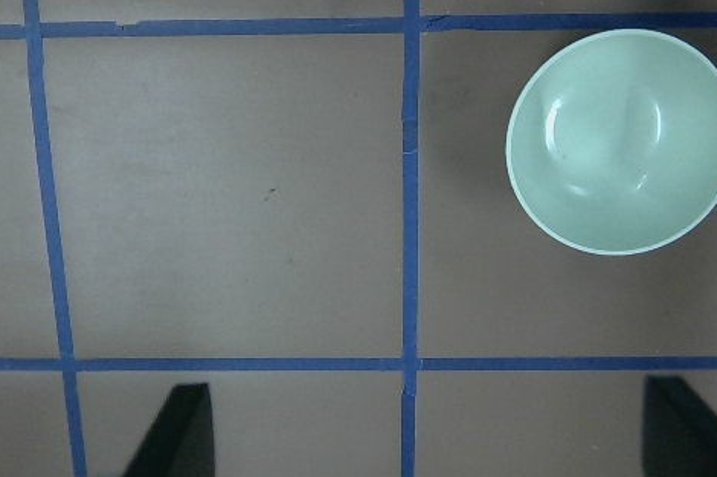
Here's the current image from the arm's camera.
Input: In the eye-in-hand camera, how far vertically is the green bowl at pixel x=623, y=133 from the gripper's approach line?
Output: Roughly 29 millimeters up.
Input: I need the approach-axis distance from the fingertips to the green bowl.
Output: 303 millimeters or so.
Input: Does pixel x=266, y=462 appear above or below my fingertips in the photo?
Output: Pixel x=266, y=462 appears below the fingertips in the photo.
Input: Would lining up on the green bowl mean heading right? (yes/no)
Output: Yes.
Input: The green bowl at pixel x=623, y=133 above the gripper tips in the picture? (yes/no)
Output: Yes.
